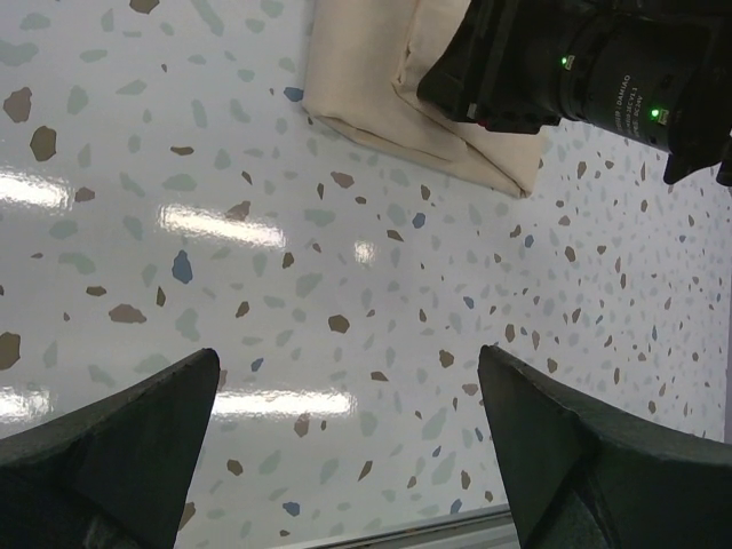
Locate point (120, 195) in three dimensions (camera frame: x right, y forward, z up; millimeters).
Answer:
(-156, 274, 52)

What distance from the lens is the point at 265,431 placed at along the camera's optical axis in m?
0.320

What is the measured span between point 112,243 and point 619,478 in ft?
0.947

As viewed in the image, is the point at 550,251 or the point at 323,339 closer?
the point at 323,339

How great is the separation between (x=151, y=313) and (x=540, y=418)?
25.8 cm

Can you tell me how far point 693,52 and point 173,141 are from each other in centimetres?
28.5

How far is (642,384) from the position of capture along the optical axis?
58.2cm

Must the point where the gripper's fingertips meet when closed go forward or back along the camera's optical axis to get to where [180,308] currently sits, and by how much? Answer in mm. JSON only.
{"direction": "forward", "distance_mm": 143}

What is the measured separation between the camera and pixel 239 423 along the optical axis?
311 millimetres

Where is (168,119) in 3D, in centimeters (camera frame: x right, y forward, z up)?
(-13.3, 28.8, 10.3)

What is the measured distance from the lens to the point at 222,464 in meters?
0.304

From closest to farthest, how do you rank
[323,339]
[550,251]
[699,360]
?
[323,339] < [550,251] < [699,360]

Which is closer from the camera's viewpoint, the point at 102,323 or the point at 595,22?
the point at 595,22

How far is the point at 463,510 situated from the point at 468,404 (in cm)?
10.0

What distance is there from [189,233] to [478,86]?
0.211 m

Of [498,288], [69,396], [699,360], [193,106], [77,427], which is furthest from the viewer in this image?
[699,360]

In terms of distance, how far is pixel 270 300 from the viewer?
0.323 metres

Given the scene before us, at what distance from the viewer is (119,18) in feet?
0.897

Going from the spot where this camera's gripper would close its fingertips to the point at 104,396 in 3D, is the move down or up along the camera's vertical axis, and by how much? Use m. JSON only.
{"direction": "down", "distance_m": 0.047}

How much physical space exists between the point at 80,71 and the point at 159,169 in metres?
0.069

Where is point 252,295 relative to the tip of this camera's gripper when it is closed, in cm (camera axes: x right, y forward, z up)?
(-7.8, 16.8, 1.2)

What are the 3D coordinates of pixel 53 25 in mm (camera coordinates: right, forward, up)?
(-186, 257, 147)

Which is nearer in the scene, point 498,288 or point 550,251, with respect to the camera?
point 498,288

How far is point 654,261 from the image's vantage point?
1.968 ft

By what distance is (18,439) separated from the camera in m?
0.076

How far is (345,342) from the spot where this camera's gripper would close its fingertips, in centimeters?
20.8

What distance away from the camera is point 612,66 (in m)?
0.213
